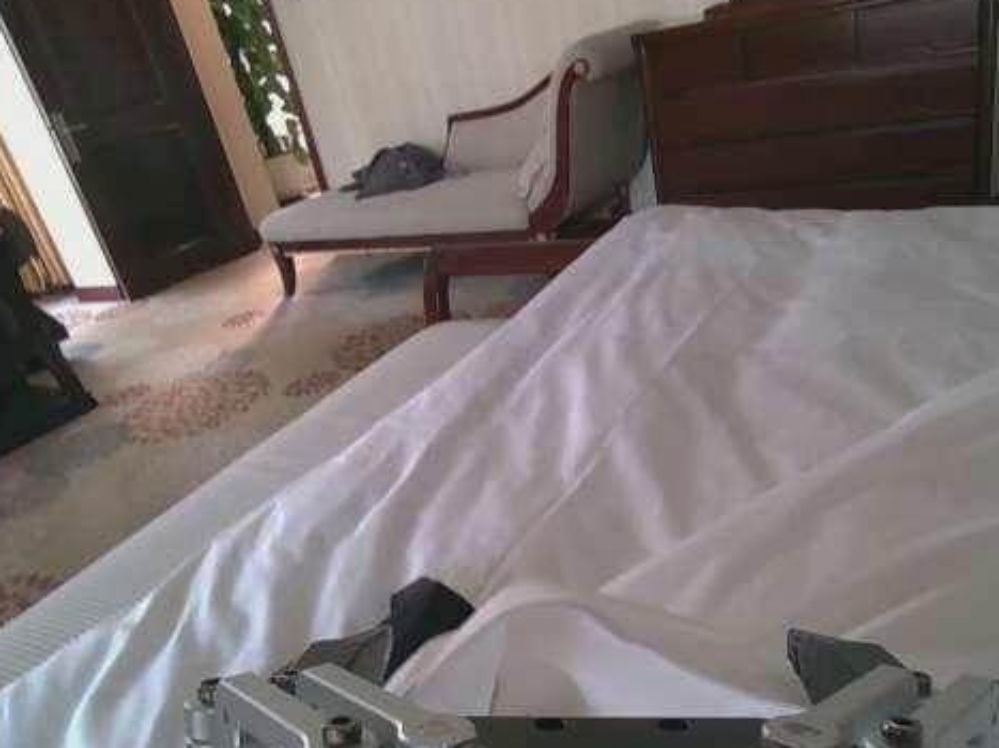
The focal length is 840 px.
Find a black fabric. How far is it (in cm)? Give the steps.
Position in the image: (405, 167)
Endpoints: (351, 177), (442, 159)
Apparent size = √((442 − 351)² + (177 − 159)²) = 93 px
True size ≈ 45.1 cm
Depth = focal length × true size ÷ apparent size = 840 × 45.1 ÷ 93 = 407.4 cm
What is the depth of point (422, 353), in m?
1.750
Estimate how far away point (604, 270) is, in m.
1.438
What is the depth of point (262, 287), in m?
4.323
